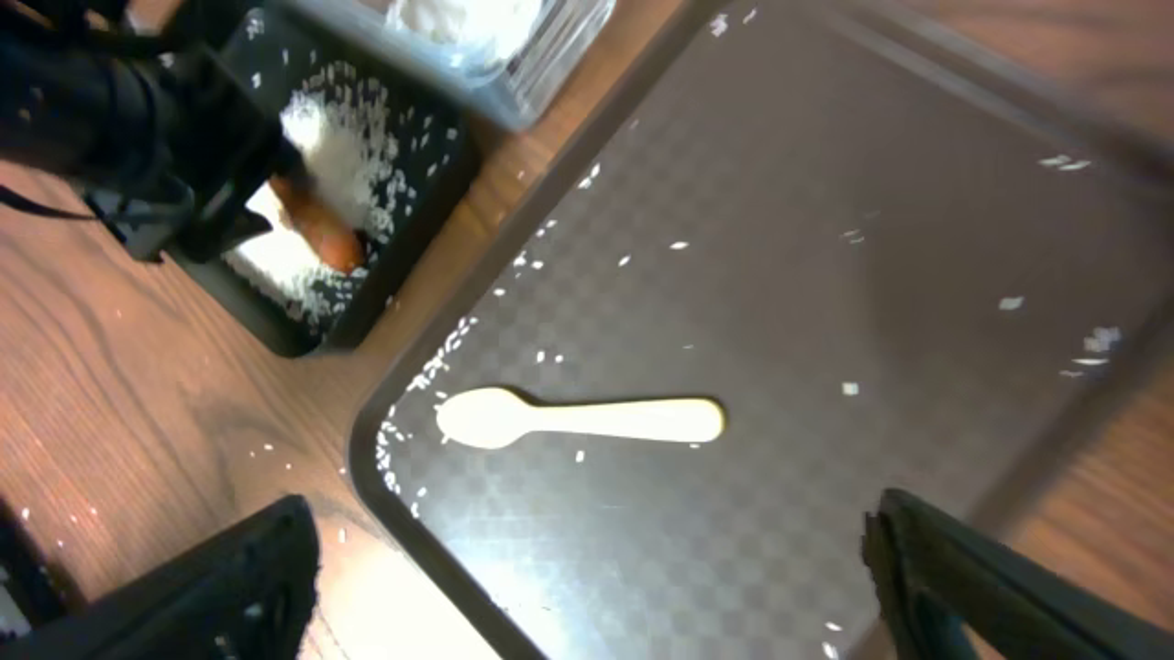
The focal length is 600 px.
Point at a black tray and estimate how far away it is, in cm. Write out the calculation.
Location: (870, 198)
Opposite edges: (551, 171), (993, 532)
Span in the image = √((993 − 551)² + (532 − 171)²) = 571 px
Physical span ≈ 30.1 cm
Depth = focal length × physical span / span in the image = 600 × 30.1 / 571 = 31.6 cm
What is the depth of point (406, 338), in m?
0.383
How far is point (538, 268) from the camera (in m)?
0.362
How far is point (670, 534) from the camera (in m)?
0.318
